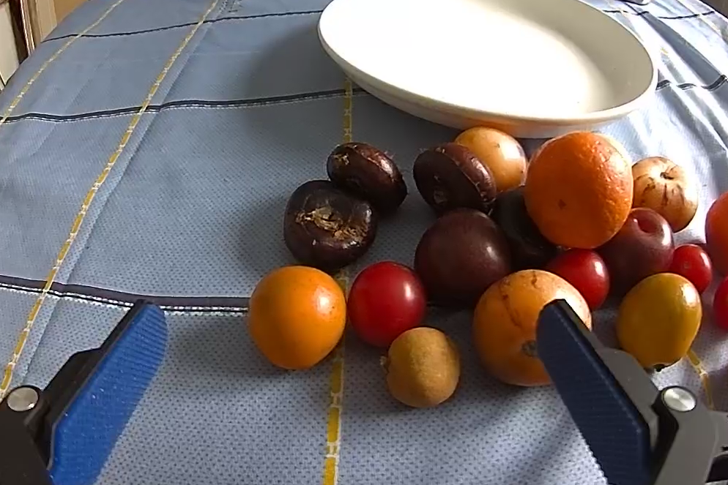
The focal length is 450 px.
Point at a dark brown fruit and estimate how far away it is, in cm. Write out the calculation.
Position in the image: (329, 227)
Edge pixels: (286, 207), (367, 248)
Apparent size = √((367 − 286)² + (248 − 207)²) = 91 px
Physical size ≈ 4.2 cm
Depth = focal length × physical size / apparent size = 450 × 4.2 / 91 = 20.8 cm
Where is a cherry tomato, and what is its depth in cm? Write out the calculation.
Position in the image: (387, 296)
Edge pixels: (350, 324), (418, 278)
Apparent size = √((418 − 350)² + (324 − 278)²) = 82 px
Physical size ≈ 3.1 cm
Depth = focal length × physical size / apparent size = 450 × 3.1 / 82 = 17.0 cm
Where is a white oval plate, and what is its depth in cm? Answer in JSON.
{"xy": [452, 48], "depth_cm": 34.0}
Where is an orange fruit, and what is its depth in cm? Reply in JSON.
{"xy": [578, 194], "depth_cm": 15.3}
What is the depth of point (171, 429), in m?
0.144
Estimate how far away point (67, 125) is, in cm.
30.7
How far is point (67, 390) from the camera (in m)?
0.068
